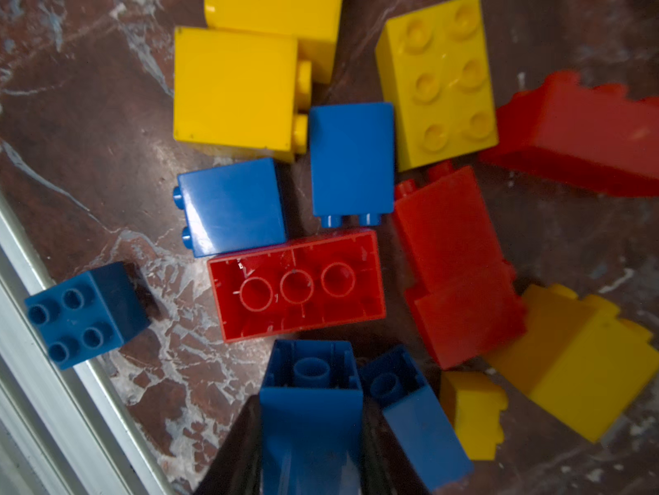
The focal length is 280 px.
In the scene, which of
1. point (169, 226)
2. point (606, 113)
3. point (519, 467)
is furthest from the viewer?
point (519, 467)

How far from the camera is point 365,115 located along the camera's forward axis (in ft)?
0.346

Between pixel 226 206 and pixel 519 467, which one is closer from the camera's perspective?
pixel 226 206

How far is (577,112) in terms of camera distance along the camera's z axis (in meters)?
0.095

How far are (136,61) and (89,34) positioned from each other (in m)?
0.021

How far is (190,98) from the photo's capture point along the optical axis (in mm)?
86

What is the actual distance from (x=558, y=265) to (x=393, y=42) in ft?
0.382

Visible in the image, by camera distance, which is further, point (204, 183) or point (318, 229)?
point (318, 229)

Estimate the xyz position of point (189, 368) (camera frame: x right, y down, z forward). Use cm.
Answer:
(-6.9, 5.5, 13.2)

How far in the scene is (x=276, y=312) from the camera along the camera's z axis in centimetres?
10.9

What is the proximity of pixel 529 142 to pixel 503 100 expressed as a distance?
0.039 m

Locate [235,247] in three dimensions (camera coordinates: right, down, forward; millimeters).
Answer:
(-38, 0, 108)

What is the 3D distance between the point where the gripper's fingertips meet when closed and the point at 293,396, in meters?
0.013

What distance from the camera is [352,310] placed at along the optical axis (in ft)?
0.358

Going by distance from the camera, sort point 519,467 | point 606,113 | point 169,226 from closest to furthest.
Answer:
point 606,113 → point 169,226 → point 519,467

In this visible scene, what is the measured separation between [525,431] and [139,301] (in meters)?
0.199

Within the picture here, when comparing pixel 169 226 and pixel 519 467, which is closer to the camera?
pixel 169 226

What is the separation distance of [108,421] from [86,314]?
0.065 m

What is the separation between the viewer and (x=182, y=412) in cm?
13.5

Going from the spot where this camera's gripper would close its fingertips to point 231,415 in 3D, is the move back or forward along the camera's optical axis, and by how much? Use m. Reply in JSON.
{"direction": "forward", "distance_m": 0.043}

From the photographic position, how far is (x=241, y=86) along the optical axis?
87mm

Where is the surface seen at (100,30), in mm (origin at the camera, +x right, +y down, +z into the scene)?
(-96, -85, 109)

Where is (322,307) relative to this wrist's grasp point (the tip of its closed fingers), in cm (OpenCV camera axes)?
(0.6, -2.9, 1.6)

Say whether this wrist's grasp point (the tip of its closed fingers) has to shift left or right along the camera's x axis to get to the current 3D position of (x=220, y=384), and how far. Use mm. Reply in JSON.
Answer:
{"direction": "left", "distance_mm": 46}

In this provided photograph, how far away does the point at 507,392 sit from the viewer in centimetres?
14.4

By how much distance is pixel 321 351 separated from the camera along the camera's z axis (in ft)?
0.355

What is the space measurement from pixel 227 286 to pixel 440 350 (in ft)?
0.299
